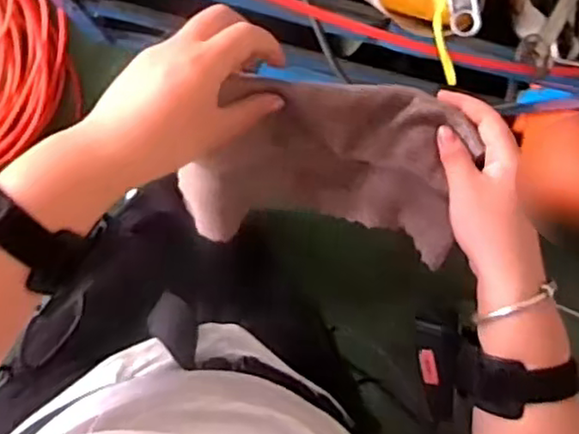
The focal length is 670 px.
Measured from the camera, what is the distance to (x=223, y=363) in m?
0.484

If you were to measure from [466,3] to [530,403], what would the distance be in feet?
1.250

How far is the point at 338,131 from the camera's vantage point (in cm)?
46.0

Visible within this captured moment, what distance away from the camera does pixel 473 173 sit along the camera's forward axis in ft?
1.407

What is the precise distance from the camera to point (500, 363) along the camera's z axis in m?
0.415

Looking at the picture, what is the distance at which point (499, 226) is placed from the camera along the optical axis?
411 mm

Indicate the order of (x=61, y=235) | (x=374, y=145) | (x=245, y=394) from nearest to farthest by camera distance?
(x=61, y=235), (x=245, y=394), (x=374, y=145)

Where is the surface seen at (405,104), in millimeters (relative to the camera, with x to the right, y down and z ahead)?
(82, -80, 458)

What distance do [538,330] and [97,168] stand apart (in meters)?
0.277

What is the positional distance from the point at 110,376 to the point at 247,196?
0.514 feet

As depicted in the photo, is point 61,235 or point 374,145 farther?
point 374,145

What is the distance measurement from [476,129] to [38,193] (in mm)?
275

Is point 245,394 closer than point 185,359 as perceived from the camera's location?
Yes

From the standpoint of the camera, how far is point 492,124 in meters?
0.438

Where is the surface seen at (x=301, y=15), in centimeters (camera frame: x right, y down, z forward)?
(1.3, -20.5, 66.0)

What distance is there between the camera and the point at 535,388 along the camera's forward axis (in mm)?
407

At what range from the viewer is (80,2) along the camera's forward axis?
89.8cm

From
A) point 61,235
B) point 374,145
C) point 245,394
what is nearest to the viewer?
point 61,235

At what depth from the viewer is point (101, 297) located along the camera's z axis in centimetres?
87.0

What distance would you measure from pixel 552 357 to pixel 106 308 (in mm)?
610

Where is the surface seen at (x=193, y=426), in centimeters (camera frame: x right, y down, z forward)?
(-5.1, 11.2, 37.5)

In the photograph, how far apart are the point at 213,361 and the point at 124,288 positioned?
43.2 centimetres

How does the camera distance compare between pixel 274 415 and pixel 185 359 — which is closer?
pixel 274 415
